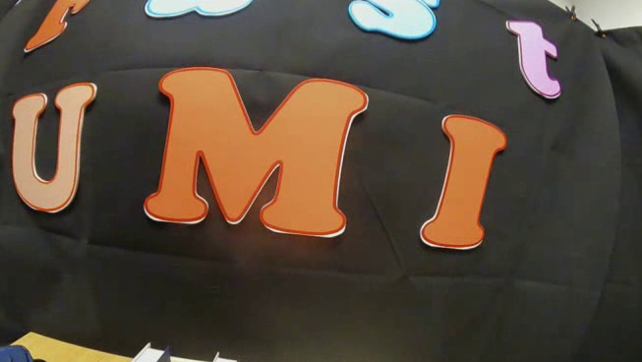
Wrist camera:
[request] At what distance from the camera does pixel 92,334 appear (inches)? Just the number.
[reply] 19.7
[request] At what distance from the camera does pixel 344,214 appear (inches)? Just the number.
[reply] 21.0
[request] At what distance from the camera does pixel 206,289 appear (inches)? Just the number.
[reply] 20.6
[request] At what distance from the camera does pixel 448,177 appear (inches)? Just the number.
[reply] 21.6
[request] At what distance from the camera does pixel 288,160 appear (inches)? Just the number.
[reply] 20.2
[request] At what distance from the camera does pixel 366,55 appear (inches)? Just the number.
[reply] 20.7
